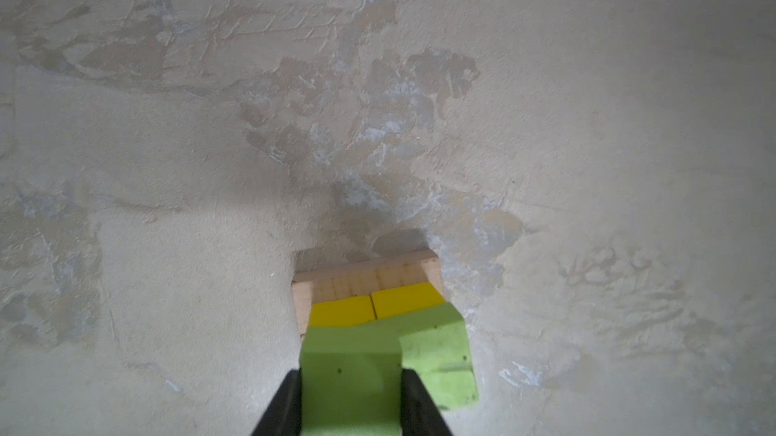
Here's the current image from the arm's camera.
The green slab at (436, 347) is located 3.2 centimetres from the end effector's fingertips.
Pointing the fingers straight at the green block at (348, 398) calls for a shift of 0.0 centimetres left and 0.7 centimetres down.
